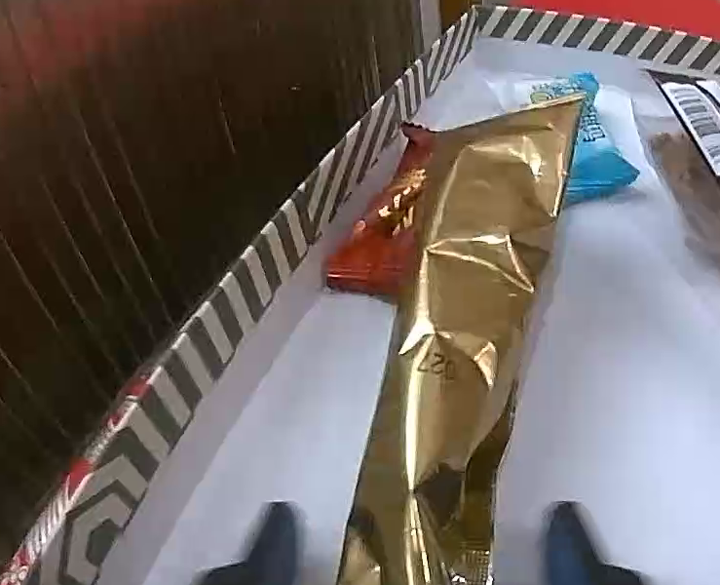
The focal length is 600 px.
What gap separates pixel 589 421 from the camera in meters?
0.14

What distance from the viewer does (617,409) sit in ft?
0.46

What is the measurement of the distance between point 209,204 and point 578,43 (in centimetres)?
32.9

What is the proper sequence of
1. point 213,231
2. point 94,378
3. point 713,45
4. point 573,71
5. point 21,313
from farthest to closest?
point 213,231, point 94,378, point 21,313, point 573,71, point 713,45

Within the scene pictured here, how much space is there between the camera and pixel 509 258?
127 mm

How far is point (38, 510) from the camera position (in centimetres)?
37.1

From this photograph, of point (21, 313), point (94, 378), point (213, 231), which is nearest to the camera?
point (21, 313)

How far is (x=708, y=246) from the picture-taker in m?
0.17

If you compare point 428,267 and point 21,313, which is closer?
point 428,267

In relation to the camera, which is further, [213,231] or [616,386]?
[213,231]

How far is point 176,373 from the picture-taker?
0.13 meters

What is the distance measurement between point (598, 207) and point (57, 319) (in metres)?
0.34

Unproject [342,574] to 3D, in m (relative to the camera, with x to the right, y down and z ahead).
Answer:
(-0.004, 0.048, 0.095)

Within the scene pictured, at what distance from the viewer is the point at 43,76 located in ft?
1.06

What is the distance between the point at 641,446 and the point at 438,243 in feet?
0.23

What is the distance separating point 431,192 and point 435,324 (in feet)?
0.13

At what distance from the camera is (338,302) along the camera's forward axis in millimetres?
180

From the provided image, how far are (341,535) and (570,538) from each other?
0.176 feet

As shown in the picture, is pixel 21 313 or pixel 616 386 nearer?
pixel 616 386

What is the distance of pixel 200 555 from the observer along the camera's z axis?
0.13 m

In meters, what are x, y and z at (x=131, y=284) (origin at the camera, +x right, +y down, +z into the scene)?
(-0.173, -0.010, 0.430)

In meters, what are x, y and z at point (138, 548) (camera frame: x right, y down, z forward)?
(-0.051, 0.056, 0.120)

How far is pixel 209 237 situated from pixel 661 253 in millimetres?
396
